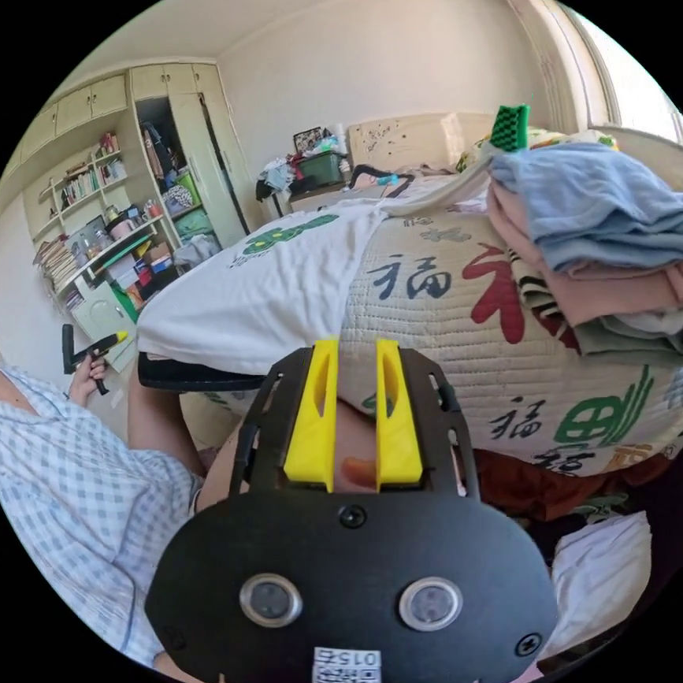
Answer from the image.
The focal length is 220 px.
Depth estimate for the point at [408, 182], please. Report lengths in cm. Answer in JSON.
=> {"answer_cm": 133.5}
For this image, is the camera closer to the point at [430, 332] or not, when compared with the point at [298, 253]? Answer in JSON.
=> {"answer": true}
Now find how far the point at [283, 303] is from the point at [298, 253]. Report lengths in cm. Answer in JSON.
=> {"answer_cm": 17.9}
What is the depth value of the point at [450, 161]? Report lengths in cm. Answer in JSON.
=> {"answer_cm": 170.0}
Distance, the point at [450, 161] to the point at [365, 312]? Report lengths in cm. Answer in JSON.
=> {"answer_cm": 259.0}
